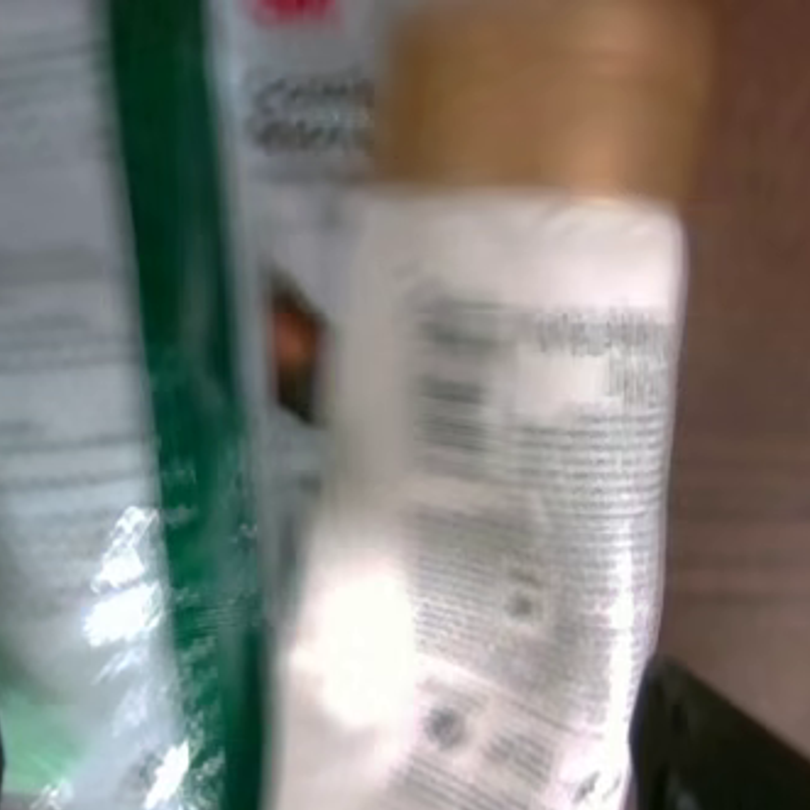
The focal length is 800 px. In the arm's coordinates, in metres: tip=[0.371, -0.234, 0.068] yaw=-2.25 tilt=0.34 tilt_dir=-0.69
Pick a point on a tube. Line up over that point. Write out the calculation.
Tube: pixel (468, 639)
Where the gripper would land: (291, 574)
Error right in the image: about 0.033 m
Error up in the image: about -0.009 m
Image right, in the arm's axes = (cos(yaw), sin(yaw)) = (cos(-2.25), sin(-2.25)) = (-0.628, -0.778)
Image up, in the arm's axes = (-sin(yaw), cos(yaw)) = (0.778, -0.628)
Move = error right * image right + error up * image up = 0.033 * (-0.628, -0.778) + (-0.009) * (0.778, -0.628) = (-0.028, -0.020) m
Target = tip + move = (0.371, -0.234) + (-0.028, -0.020) = (0.343, -0.254) m
Distance to move = sqrt((-0.028)^2 + (-0.020)^2) = 0.034 m
Lined up already (within 0.02 m)? 0.034 >= 0.02, so no
